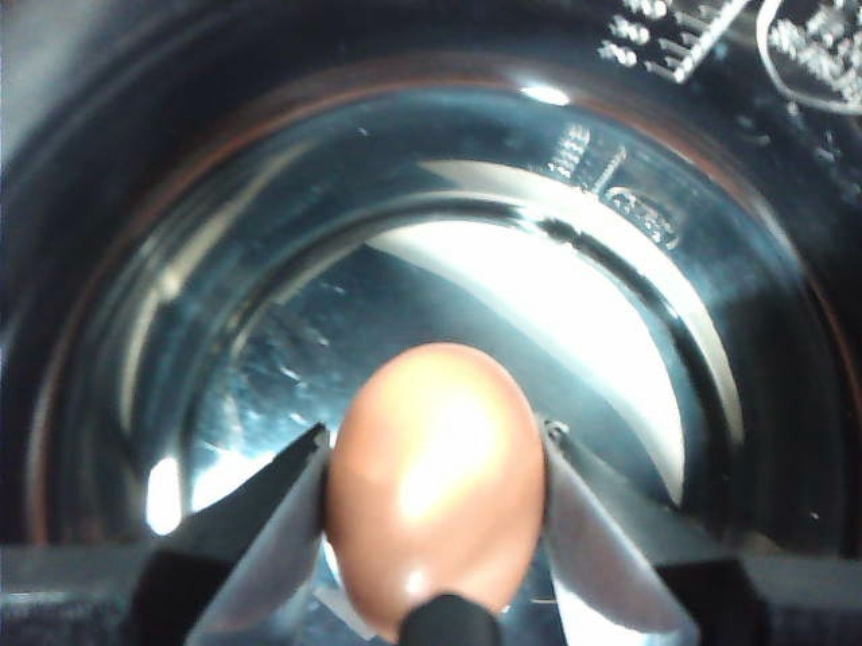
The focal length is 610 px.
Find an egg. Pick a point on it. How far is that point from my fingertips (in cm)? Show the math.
Where the fingertips would meet: at (441, 437), depth ≈ 13.4 cm
Egg: at (435, 481), depth ≈ 10.0 cm
Forward = object depth - fingertip depth = 10.0 - 13.4 = -3.4 cm
Right of the fingertips ≈ -0.1 cm
Down from the fingertips ≈ 0.1 cm
Total distance = √(forward² + right² + down²) = √((-3.4)² + (-0.1)² + 0.1²) = 3.4 cm
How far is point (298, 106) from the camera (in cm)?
12.3
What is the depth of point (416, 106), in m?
0.13
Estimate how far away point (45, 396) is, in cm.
12.4
